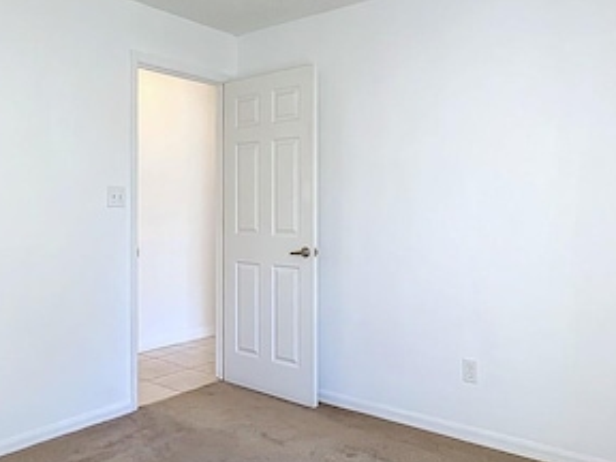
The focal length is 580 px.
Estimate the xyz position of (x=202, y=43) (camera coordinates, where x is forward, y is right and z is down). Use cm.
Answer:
(375, -72, -125)

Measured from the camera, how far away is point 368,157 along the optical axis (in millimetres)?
3480

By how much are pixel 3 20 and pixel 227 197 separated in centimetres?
182

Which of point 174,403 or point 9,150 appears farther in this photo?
point 174,403

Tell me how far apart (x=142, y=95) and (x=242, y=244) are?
189cm

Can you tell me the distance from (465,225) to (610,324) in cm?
78

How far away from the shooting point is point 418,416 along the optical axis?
132 inches

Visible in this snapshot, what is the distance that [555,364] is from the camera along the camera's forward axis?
2.91m

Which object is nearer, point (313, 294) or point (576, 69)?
point (576, 69)

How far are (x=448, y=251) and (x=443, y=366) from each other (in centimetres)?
62

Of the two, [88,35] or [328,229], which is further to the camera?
[328,229]

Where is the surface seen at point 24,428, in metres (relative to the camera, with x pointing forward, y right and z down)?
(2.85, -1.44, 0.99)

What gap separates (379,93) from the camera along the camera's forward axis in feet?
11.2

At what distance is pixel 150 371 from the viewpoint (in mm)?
4292

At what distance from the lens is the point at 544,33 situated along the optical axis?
2875 mm

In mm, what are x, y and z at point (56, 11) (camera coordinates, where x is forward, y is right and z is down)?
(2881, -1330, -1156)

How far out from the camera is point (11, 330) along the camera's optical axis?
2.77 m

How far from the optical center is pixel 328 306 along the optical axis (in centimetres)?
369

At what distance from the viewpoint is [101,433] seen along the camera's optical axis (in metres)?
3.06

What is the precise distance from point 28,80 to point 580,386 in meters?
3.02

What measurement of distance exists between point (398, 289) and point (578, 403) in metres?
1.01
